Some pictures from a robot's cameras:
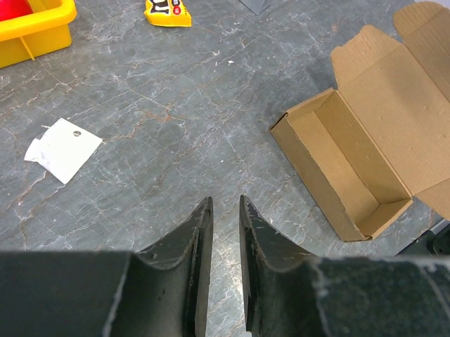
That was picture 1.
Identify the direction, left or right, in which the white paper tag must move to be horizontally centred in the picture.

Right

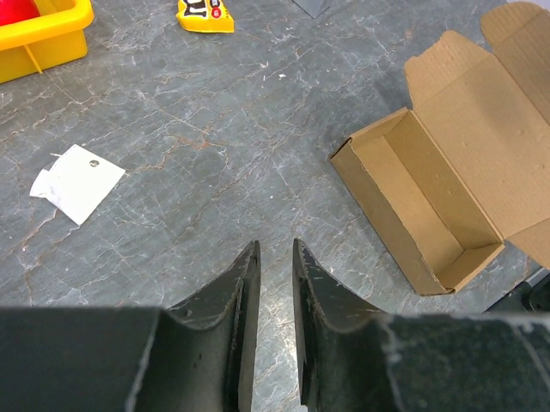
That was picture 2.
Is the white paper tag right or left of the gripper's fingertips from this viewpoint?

Left

